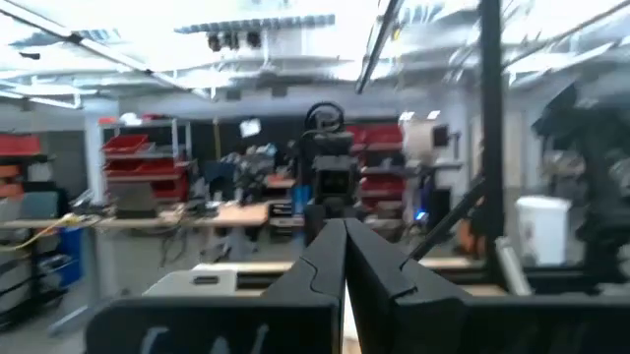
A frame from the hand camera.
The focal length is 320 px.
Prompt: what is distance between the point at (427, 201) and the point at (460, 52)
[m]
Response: 2.15

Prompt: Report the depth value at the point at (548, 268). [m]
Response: 0.72

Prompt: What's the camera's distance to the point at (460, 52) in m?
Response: 4.43

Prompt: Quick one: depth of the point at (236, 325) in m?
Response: 0.03

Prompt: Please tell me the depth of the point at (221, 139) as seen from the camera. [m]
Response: 4.81

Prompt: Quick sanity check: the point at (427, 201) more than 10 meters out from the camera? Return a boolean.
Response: false

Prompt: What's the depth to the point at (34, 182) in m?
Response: 2.35

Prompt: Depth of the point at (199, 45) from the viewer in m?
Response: 4.31

